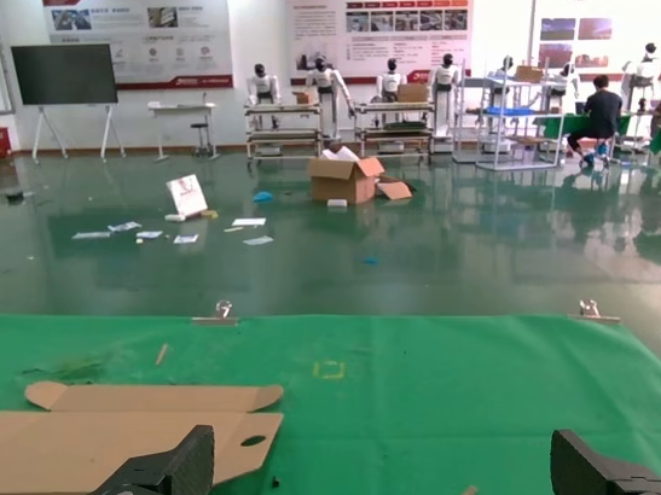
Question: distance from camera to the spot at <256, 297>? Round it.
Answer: 283cm.

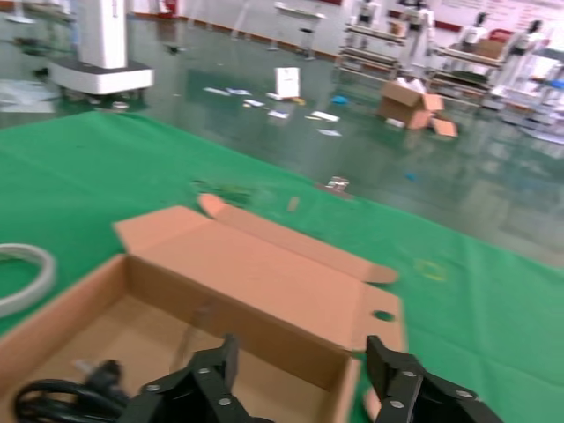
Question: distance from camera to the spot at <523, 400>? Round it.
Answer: 35cm.

